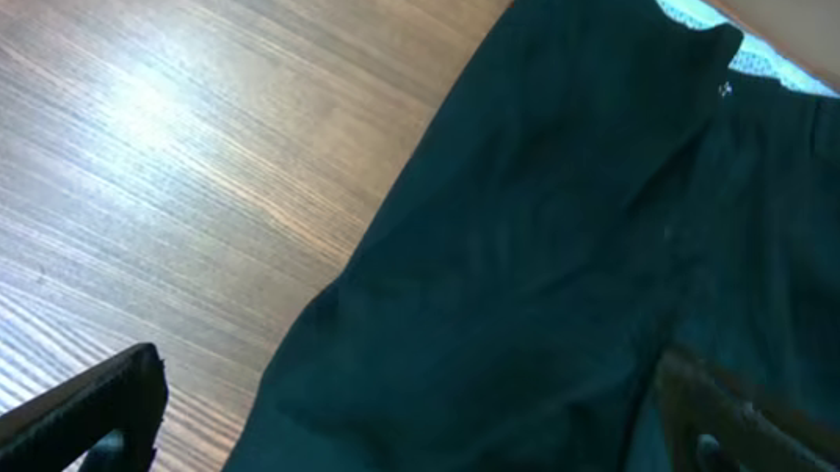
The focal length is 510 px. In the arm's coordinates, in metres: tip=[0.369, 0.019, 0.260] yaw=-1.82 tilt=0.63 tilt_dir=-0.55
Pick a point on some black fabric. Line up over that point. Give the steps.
Black fabric: at (627, 214)
Spot straight below the gripper: (330, 292)
Offset right in the picture: about 0.236 m
Offset up in the picture: about 0.062 m
Picture right, in the arm's axes = (cos(yaw), sin(yaw)) = (cos(-1.82), sin(-1.82)) = (-0.247, -0.969)
Picture up, in the arm's axes = (-sin(yaw), cos(yaw)) = (0.969, -0.247)
Move = offset right * picture right + offset up * picture up = 0.236 * (-0.247, -0.969) + 0.062 * (0.969, -0.247) = (0.002, -0.244) m
New position = tip + move = (0.369, 0.019) + (0.002, -0.244) = (0.371, -0.225) m
Length of the move = sqrt(0.002^2 + (-0.244)^2) = 0.244 m
Lined up before moving (within 0.02 m)? 0.244 >= 0.02, so no
